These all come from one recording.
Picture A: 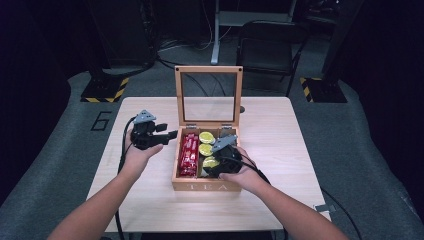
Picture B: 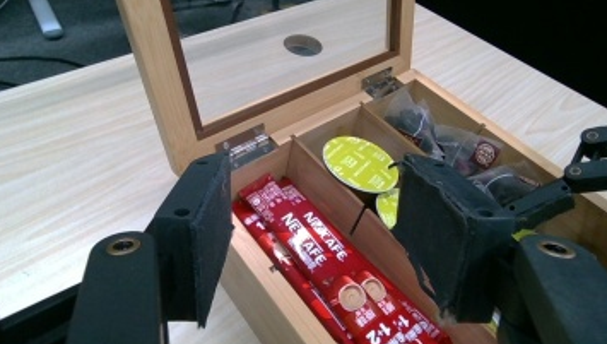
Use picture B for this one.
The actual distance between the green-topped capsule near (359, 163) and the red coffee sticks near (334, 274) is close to 3.0 inches.
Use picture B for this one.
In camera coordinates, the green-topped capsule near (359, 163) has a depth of 9.7 inches.
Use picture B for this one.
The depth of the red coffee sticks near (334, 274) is 8.4 inches.
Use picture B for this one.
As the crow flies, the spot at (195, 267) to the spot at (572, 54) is 36.3 inches.
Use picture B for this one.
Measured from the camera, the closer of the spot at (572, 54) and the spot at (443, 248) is the spot at (443, 248).
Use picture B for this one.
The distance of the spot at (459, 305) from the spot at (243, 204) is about 7.3 inches.
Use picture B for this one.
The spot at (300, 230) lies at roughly 9.0 inches from the camera.
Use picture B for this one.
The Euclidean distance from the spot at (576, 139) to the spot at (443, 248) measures 17.2 inches.
